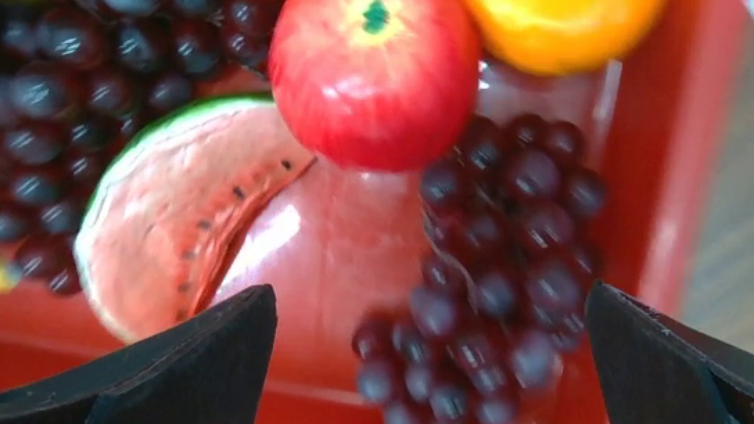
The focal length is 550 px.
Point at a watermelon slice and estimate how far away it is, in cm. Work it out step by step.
Pixel: (171, 207)
Endpoints: (116, 159), (236, 248)
Size in the image = √((236 - 116)² + (248 - 159)²) = 149 px
Physical size ≈ 6.7 cm
Distance = focal length · physical size / size in the image = 550 · 6.7 / 149 = 24.7 cm
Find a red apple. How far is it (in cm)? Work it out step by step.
Pixel: (374, 54)
Endpoints: (272, 45), (478, 79)
Size in the image = √((478 - 272)² + (79 - 45)²) = 209 px
Physical size ≈ 7.0 cm
Distance = focal length · physical size / size in the image = 550 · 7.0 / 209 = 18.4 cm
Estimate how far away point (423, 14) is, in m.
0.17
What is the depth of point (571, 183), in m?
0.21
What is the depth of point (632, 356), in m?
0.12
